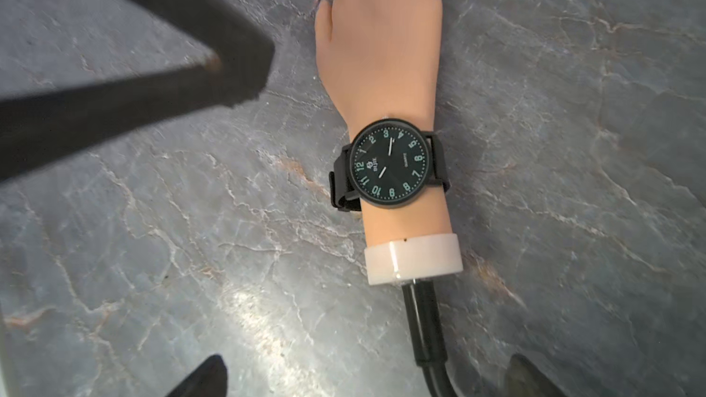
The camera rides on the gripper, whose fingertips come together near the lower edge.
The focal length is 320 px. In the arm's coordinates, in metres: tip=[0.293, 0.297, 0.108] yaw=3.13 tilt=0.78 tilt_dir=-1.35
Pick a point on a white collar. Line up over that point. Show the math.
White collar: at (414, 258)
Going straight down, the gripper lands at: (397, 341)
Gap right in the picture ≈ 0.014 m
Gap up in the picture ≈ 0.038 m
Picture right, in the arm's axes = (cos(yaw), sin(yaw)) = (cos(3.13), sin(3.13)) = (-1.000, 0.012)
Picture up, in the arm's axes = (-sin(yaw), cos(yaw)) = (-0.012, -1.000)
Move = gap right · picture right + gap up · picture up = 0.014 · (-1.000, 0.012) + 0.038 · (-0.012, -1.000) = (-0.014, -0.038) m
Target = tip + move = (0.293, 0.297) + (-0.014, -0.038) = (0.279, 0.259) m
Distance to move = √((-0.014)² + (-0.038)²) = 0.040 m
Lined up before the move (within 0.02 m)? 0.040 ≥ 0.02, so no
